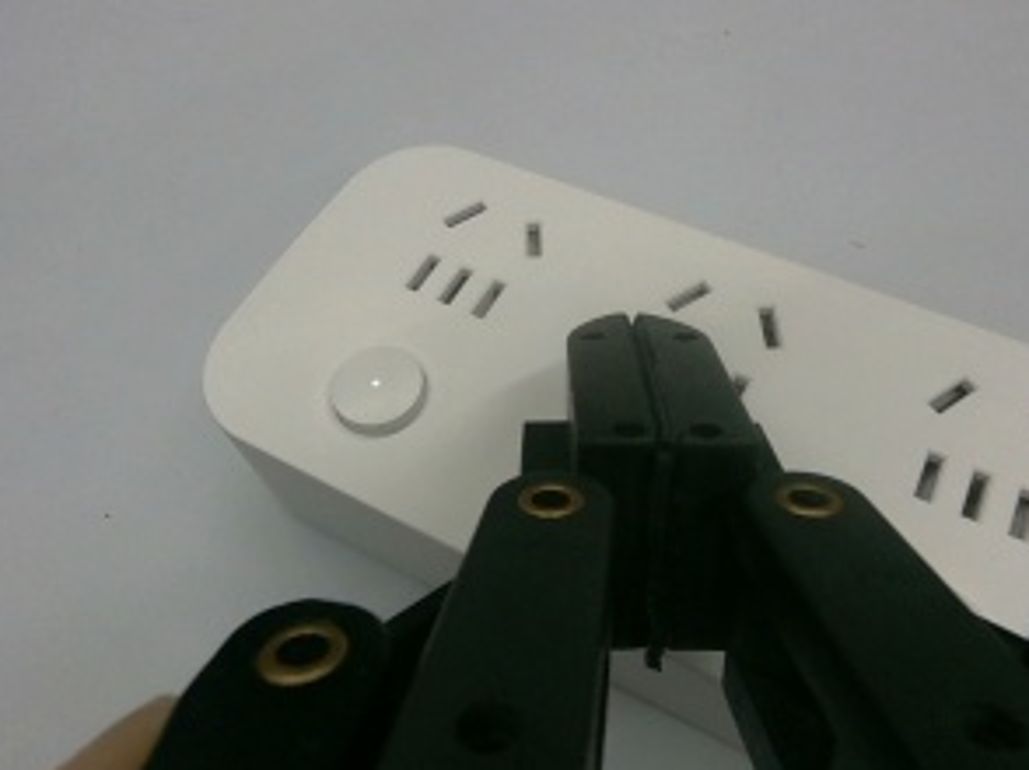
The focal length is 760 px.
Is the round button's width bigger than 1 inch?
no
